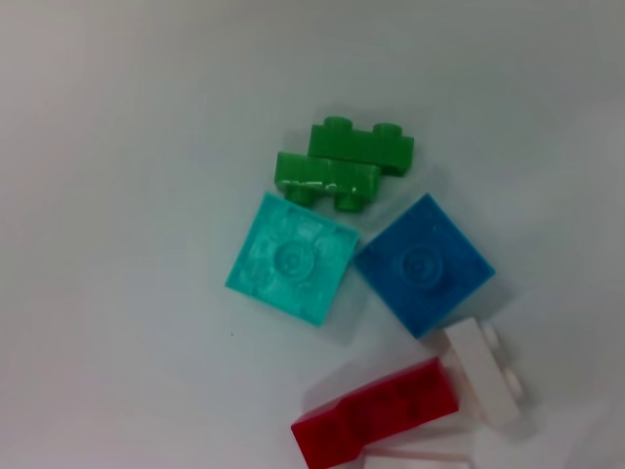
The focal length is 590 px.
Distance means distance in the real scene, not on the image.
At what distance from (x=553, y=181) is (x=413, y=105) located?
0.051 meters

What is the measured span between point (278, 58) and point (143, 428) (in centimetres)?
12.5

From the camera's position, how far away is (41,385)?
18.5cm

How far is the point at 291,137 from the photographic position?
0.193 metres

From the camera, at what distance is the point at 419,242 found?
18.0 centimetres

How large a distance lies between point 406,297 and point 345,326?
0.89 inches

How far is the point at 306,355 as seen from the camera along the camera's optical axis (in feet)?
0.612

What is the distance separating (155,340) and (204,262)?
1.13 inches

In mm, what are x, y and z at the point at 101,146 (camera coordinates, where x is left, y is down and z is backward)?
(70, -30, -192)

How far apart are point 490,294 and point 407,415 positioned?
4.7 centimetres

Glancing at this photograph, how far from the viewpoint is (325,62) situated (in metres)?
0.195

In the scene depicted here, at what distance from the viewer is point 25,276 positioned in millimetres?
188

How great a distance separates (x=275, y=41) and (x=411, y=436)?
134 millimetres

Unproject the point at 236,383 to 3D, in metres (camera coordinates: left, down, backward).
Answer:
(0.026, 0.045, -0.186)

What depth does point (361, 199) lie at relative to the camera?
0.596 ft

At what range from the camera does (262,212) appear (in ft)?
0.590

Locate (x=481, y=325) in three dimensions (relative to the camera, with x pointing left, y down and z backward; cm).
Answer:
(-5.0, 2.7, -18.1)

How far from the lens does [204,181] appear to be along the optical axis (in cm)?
19.1
